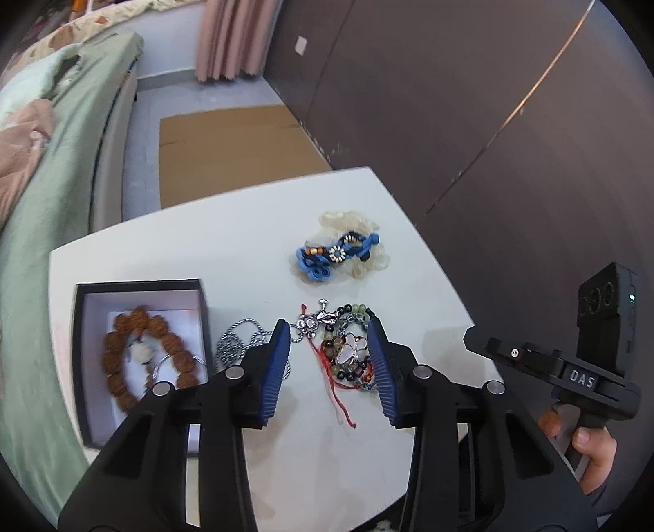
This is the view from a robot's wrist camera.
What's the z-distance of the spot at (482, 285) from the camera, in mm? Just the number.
591
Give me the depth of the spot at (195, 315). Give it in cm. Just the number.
19
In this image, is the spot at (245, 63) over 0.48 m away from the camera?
Yes.
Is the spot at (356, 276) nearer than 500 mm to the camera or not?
Yes.
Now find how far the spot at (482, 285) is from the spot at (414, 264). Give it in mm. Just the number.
441
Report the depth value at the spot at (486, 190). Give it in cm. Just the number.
51
